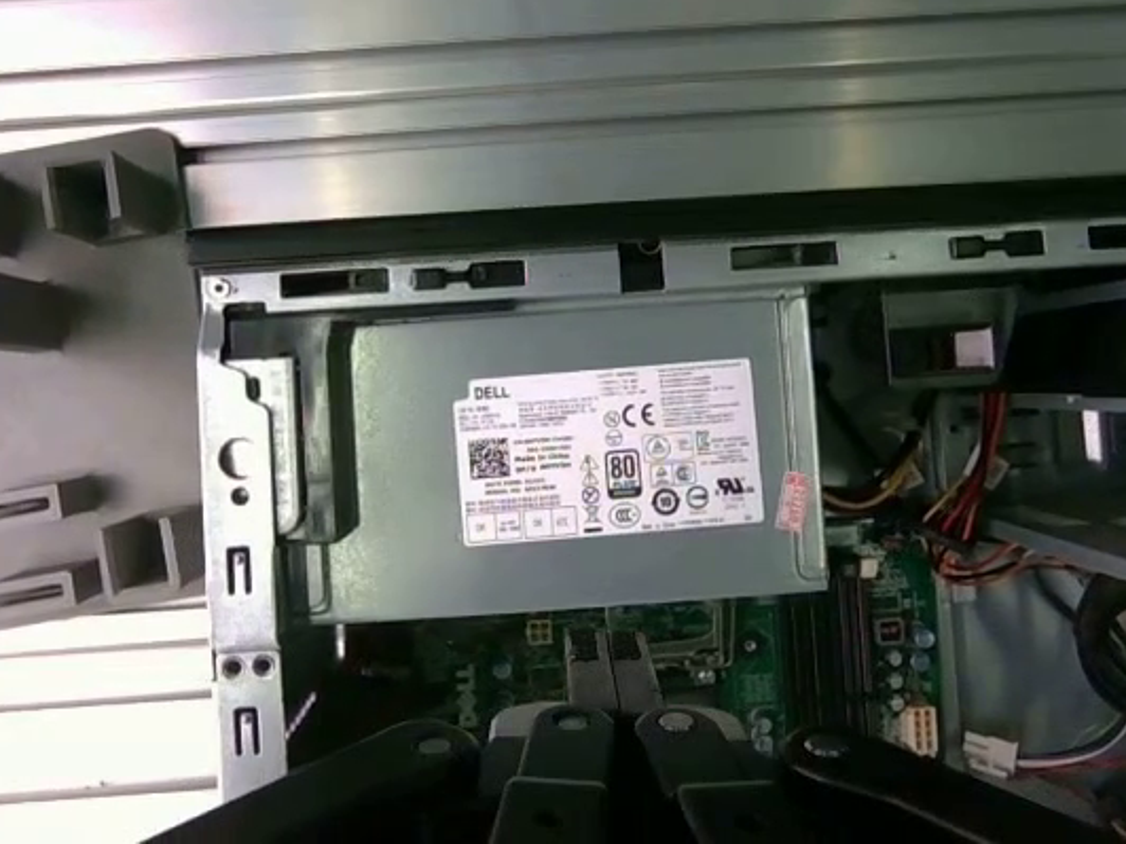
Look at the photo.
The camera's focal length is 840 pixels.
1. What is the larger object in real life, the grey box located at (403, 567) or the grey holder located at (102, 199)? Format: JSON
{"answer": "grey box"}
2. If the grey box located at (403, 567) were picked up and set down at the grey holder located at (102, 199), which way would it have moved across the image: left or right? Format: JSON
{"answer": "left"}
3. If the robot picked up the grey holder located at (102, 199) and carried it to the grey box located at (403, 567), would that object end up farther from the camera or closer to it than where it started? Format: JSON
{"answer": "closer"}
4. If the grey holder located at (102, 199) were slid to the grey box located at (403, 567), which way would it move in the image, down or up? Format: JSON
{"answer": "down"}
